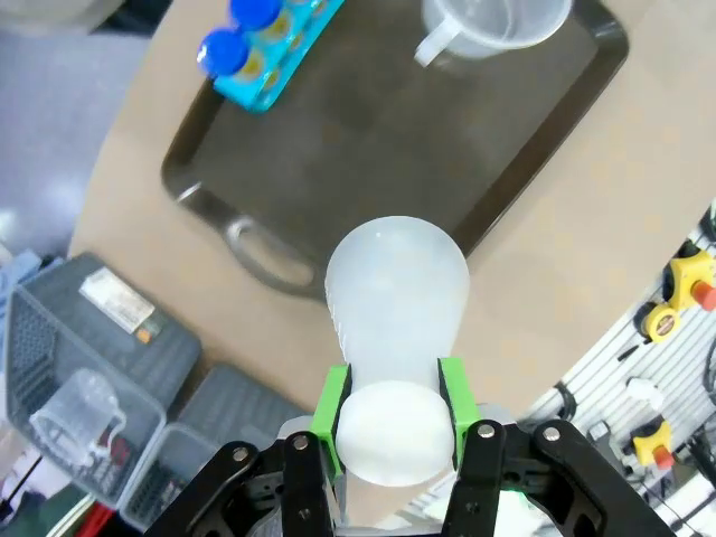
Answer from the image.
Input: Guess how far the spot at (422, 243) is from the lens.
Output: 19.7 cm
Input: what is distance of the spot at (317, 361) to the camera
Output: 46.1 cm
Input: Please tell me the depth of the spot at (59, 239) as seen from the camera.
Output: 148.1 cm
